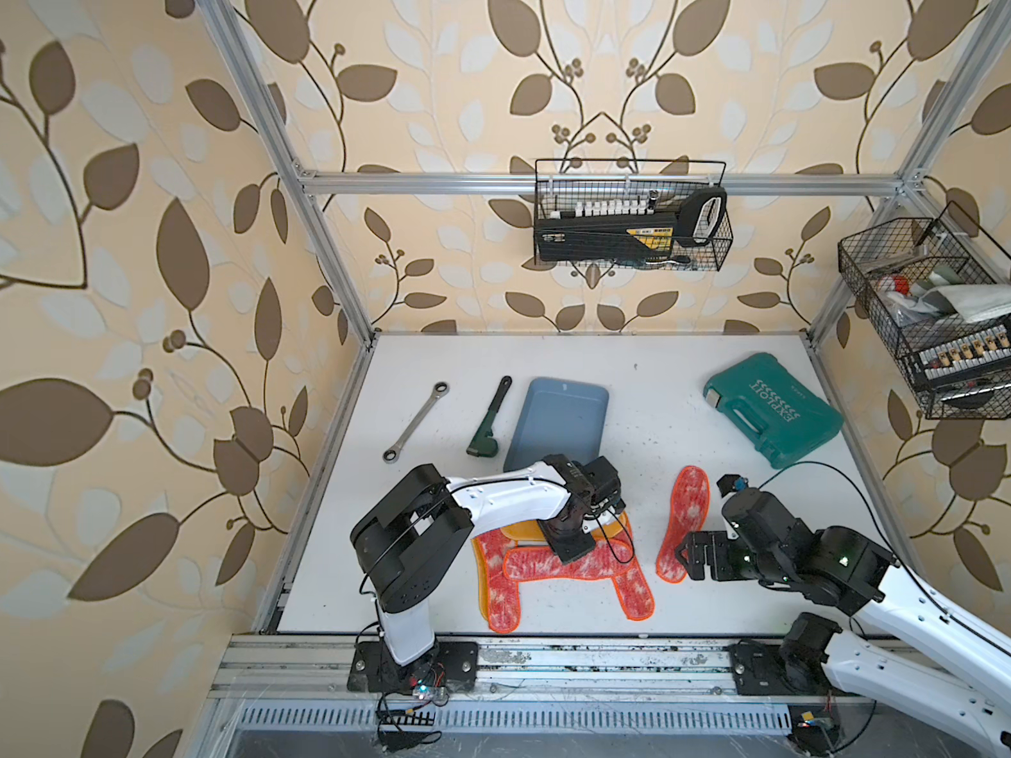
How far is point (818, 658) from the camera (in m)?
0.630
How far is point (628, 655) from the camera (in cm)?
77.2
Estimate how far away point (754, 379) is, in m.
1.071
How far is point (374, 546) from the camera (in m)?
0.485
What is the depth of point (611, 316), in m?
1.222
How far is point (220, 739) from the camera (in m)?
0.697
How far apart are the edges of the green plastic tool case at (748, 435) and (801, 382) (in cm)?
17.6
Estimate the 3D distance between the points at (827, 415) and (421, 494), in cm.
89.3
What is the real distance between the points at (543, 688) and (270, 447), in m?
0.652
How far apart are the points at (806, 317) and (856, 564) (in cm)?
86.7
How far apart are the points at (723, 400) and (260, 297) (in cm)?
94.0
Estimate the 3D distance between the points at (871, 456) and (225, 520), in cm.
127.8
